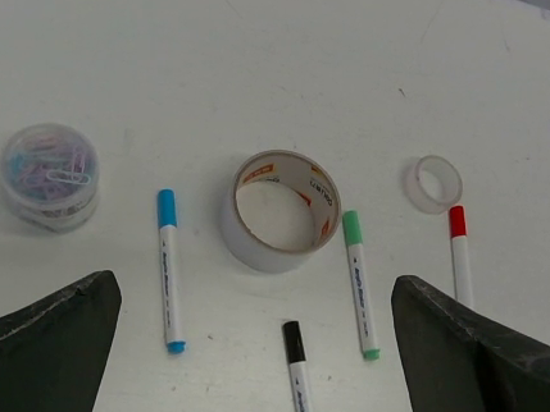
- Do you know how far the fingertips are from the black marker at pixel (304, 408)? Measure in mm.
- approx 237 mm
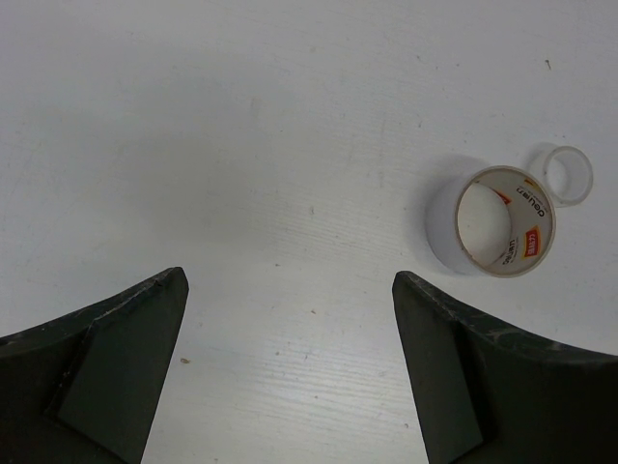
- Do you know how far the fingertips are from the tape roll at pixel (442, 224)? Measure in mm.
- approx 188 mm
